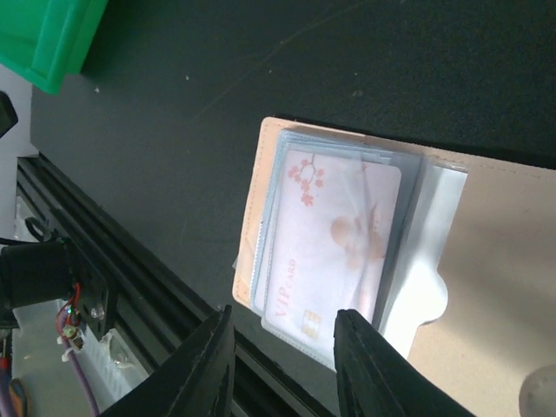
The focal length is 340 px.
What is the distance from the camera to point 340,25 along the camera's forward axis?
14.9 cm

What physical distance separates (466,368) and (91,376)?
0.384 m

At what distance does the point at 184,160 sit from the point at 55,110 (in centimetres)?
30.1

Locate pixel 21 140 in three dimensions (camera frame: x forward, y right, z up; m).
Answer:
(0.561, -0.422, 0.116)

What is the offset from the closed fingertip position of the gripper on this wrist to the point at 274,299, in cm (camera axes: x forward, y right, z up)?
(7.5, -0.3, -1.2)

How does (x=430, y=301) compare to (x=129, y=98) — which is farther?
(x=129, y=98)

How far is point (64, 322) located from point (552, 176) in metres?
0.448

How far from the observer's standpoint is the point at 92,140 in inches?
13.60

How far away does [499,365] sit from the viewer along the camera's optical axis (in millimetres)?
109

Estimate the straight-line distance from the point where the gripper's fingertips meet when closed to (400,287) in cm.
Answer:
5.5

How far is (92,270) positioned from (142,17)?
0.232 metres

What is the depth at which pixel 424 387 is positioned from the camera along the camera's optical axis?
5.5 centimetres

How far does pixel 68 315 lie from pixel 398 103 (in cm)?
40.3

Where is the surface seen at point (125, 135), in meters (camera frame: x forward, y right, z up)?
(0.295, -0.130, 0.064)

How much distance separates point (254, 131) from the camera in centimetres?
18.8

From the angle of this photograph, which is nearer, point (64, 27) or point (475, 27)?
point (475, 27)

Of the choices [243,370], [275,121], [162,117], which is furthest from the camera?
[162,117]

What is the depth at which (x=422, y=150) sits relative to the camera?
0.414 ft

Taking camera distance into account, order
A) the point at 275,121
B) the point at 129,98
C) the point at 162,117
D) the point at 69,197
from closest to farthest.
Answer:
the point at 275,121, the point at 162,117, the point at 129,98, the point at 69,197

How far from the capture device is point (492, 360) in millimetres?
110

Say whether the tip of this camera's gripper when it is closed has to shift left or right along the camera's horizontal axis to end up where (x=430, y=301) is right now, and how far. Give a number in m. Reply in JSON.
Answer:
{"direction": "right", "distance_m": 0.053}

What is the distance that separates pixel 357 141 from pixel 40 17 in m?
0.402

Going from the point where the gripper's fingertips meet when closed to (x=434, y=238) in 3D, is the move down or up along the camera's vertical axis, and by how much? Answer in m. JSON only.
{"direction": "up", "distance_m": 0.023}

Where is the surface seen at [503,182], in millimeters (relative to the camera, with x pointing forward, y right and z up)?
(107, 73, 9)

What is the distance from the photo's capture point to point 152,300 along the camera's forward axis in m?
0.278

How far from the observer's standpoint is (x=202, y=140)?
0.219 meters

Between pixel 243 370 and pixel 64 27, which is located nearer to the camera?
pixel 243 370
